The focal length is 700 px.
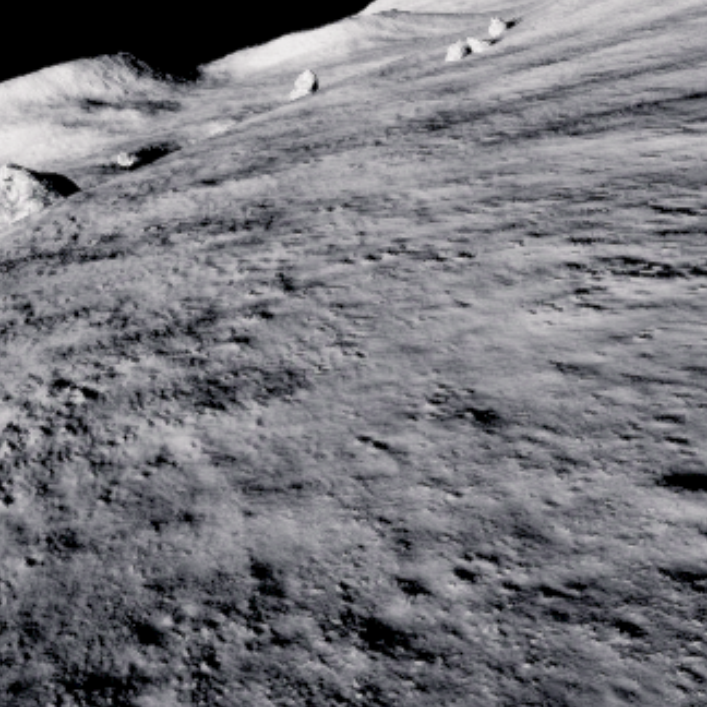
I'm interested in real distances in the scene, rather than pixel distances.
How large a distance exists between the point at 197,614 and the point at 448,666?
4203 millimetres

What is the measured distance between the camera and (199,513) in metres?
13.2

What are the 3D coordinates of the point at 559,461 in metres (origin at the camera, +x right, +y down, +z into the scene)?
(3.50, 1.90, 11.95)

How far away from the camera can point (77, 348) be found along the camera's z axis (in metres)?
25.8

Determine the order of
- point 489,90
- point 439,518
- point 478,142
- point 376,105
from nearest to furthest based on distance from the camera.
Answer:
point 439,518 < point 478,142 < point 489,90 < point 376,105

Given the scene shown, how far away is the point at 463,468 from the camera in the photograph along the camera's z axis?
1248cm

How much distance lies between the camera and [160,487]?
47.7 feet

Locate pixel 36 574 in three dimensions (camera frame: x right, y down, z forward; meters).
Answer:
(-6.00, 4.18, 12.46)

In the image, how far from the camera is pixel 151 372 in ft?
70.3

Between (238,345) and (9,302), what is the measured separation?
828 inches

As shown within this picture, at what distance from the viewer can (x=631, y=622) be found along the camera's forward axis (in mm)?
8254

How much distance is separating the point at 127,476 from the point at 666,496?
1099cm

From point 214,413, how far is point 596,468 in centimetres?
956

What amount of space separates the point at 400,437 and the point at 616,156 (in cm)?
2289

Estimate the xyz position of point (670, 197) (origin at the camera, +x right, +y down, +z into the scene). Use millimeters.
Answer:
(10444, -4984, 24511)

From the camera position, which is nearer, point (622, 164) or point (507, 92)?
point (622, 164)

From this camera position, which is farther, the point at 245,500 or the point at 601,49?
the point at 601,49

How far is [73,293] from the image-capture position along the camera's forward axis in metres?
34.7

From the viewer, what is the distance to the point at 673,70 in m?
50.1

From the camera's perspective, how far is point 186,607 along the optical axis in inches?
417

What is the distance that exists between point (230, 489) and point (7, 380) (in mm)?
14389

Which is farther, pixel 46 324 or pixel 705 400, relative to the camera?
pixel 46 324

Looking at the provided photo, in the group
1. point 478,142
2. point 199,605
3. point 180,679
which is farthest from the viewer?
point 478,142
